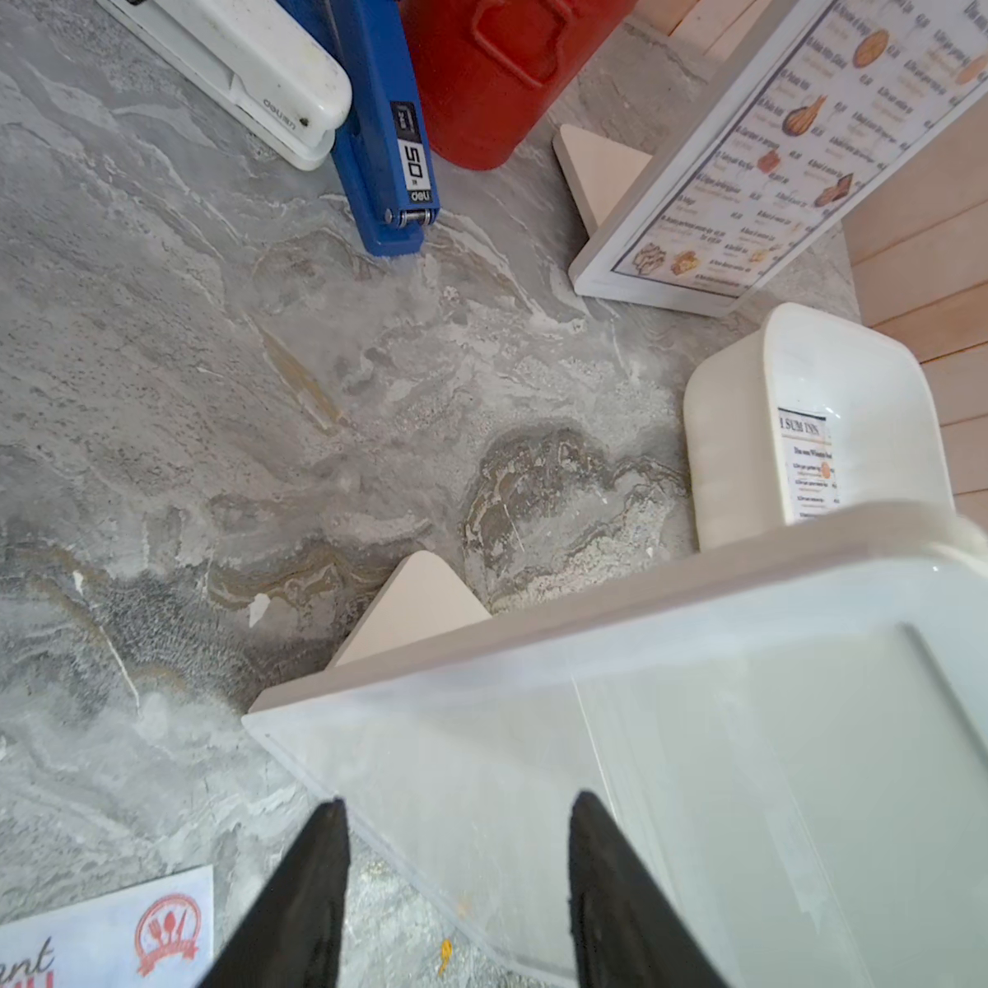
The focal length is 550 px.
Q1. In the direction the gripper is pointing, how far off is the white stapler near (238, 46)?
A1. 0.205 m

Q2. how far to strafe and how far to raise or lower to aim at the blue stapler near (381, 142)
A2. Left by 0.033 m and up by 0.111 m

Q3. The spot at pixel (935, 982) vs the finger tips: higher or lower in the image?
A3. Lower

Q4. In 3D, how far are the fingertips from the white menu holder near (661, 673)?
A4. 0.042 m

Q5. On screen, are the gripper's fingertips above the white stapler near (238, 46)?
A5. No

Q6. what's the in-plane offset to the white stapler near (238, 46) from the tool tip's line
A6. Left by 0.085 m and up by 0.140 m

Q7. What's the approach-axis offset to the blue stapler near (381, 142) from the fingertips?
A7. 0.219 m

